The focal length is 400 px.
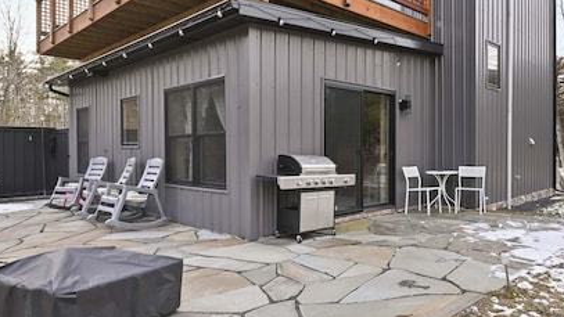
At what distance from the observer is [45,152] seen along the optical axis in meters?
9.38

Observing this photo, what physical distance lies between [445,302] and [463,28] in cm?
489

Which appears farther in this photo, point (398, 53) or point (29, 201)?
point (29, 201)

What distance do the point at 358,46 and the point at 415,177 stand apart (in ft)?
7.40

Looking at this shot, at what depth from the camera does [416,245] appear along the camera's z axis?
3893 millimetres

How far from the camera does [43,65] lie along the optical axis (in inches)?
625

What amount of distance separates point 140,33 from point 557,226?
6.97 metres

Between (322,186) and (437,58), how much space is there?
138 inches

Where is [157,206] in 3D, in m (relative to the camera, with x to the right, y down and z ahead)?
(-1.63, 0.63, 5.83)

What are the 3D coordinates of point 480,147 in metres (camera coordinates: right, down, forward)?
(3.15, -0.17, 5.98)

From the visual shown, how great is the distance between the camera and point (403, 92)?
5798mm

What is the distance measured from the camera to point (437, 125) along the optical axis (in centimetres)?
627

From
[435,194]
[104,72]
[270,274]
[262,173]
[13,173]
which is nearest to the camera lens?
[270,274]

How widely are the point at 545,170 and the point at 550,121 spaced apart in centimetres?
124

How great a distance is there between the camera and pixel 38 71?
15766 mm

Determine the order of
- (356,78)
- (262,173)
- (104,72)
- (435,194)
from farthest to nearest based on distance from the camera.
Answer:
1. (104,72)
2. (435,194)
3. (356,78)
4. (262,173)

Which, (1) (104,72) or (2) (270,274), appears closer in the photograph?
(2) (270,274)

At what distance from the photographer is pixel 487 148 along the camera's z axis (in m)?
6.14

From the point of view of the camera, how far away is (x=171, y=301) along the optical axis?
8.07 feet

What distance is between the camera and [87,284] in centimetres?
212

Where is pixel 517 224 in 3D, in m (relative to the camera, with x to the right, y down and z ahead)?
(3.04, 0.87, 4.84)

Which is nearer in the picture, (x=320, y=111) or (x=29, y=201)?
(x=320, y=111)

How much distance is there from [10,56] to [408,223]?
15374 millimetres
